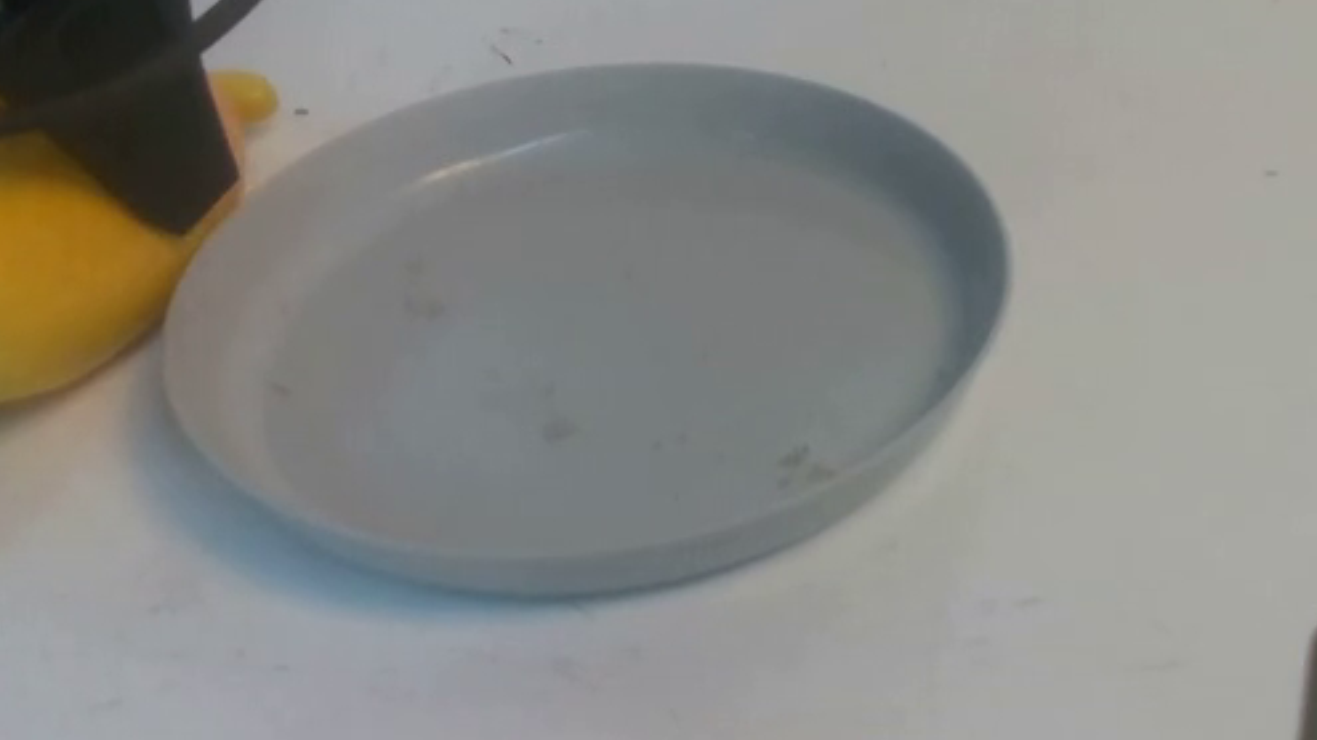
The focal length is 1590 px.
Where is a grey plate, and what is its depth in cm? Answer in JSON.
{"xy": [594, 331], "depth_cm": 36.3}
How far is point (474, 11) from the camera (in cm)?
48.6
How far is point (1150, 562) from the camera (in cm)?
30.9
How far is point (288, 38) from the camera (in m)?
0.48
